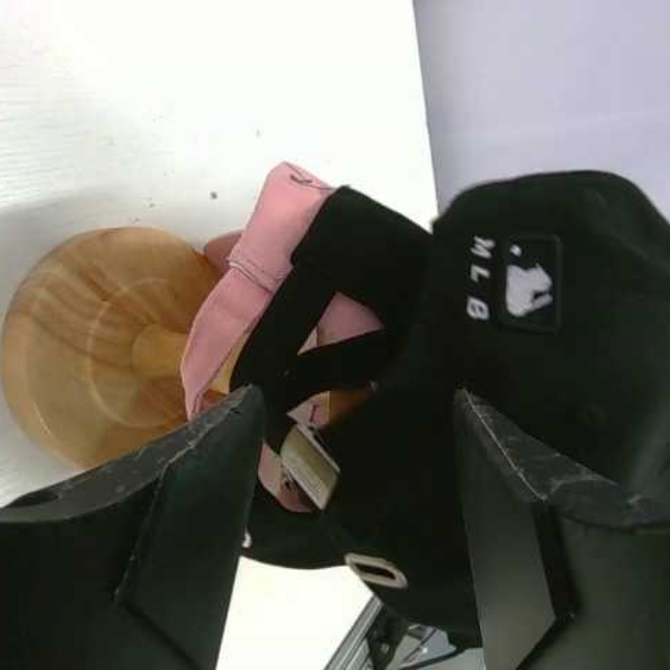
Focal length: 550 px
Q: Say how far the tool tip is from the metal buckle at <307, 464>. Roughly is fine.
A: 5 centimeters
